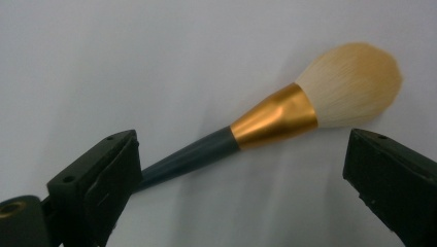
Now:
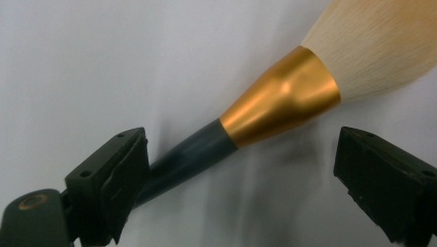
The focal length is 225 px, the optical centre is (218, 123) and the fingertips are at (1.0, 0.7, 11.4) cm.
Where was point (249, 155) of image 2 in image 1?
[248, 157]
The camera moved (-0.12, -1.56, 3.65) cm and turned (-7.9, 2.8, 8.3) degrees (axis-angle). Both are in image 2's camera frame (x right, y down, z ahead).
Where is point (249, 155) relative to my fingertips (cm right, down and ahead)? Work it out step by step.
Same point in image 1: (248, 157)
Lens distortion: small
Corrected for the turn = (248, 157) rotated by (7.9, -2.8, -8.3) degrees = (239, 122)
Disparity in y = 122 - 155 = -33 px
Pixels from centre = 122 - 123 = -1 px
Depth = (focal length × move down - pixels from centre × move ahead) / disparity = (225 × (-1.56) - (-1) × 3.65) / (-33) = (-351 - (-3.65)) / (-33) = -347.35 / (-33) = 10.5 cm
Right of the camera = (x - centre x) × depth / focal length = (249 - 218) × 10.5 / 225 = 1.4 cm
Down from the camera = (y - centre y) × depth / focal length = (155 - 123) × 10.5 / 225 = 1.5 cm
Offset = (right, down, depth) - fingertips = (1.4, 1.5, 10.5) - (1.0, 0.7, 11.4) = (0.4, 0.8, -0.9) cm
Would closing now pinch that exact spot? yes
